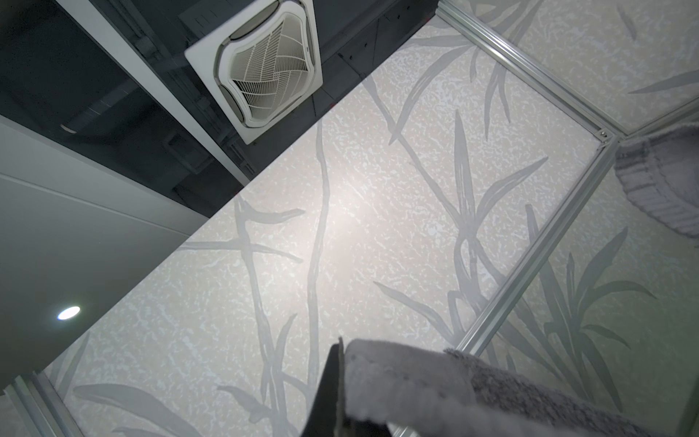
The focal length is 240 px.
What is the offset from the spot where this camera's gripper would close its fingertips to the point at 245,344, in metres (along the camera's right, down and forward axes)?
(-0.205, 0.186, 0.395)

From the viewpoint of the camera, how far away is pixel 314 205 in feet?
1.837

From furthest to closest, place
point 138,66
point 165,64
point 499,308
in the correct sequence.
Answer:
point 165,64
point 138,66
point 499,308

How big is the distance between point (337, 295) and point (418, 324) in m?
0.177

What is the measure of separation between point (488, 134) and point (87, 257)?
8.016ft

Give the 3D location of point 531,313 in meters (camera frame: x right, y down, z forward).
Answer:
(0.389, 0.190, 0.521)

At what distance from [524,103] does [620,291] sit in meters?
0.462

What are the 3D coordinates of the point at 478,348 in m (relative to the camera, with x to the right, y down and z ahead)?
(0.245, 0.230, 0.460)

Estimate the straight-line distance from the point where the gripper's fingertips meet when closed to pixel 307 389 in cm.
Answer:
46.7

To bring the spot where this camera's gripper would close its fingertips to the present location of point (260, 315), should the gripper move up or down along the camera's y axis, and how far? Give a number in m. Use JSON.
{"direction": "down", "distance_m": 0.137}

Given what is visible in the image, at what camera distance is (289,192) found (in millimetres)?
564

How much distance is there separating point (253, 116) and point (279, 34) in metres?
0.613

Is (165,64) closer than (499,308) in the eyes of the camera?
No

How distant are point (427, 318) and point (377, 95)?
1.680 ft

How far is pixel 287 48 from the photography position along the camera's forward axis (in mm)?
1810

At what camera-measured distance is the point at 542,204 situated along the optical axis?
1.900ft

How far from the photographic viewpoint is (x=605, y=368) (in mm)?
496

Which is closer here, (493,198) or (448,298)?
(448,298)

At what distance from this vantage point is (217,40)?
1.433 m

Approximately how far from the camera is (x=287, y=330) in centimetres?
49.8

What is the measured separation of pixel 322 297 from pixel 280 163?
0.302 m

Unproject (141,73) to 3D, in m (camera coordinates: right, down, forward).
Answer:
(-1.039, -0.679, 1.232)

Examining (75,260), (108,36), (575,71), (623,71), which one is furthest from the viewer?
(75,260)

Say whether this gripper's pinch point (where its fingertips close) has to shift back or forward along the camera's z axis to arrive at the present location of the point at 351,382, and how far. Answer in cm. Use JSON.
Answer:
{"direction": "back", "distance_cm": 2.1}

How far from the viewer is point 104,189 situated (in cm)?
147.5

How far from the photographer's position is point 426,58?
665 mm

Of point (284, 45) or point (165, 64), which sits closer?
point (165, 64)
